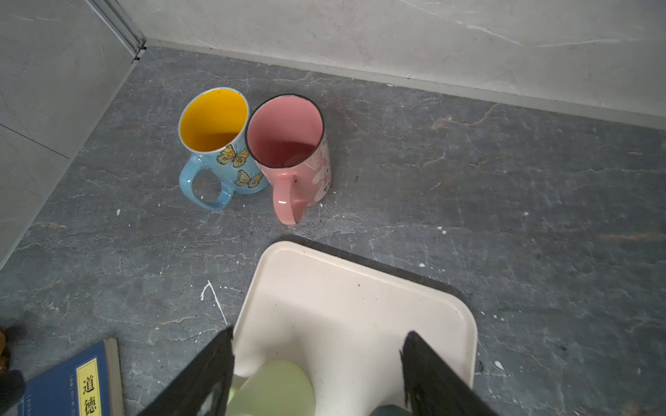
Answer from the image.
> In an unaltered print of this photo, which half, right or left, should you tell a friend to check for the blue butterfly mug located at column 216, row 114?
Left.
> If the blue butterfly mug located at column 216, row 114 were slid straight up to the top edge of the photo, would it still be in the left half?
Yes.
